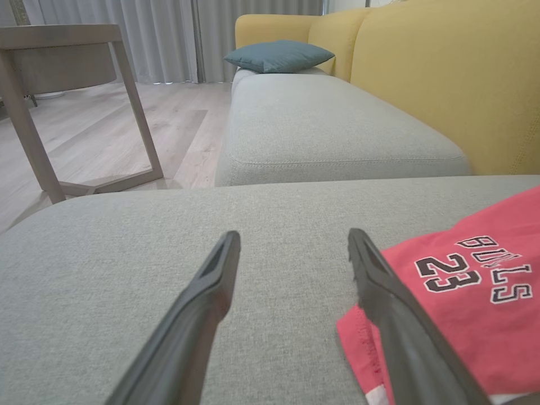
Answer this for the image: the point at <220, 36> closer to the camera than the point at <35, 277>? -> No
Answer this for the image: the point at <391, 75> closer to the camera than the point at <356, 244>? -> No
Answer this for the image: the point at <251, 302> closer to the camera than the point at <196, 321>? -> No
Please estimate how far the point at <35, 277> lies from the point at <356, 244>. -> 0.280 m
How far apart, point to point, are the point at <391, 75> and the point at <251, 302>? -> 1.079 m
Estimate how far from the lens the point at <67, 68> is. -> 0.756 m
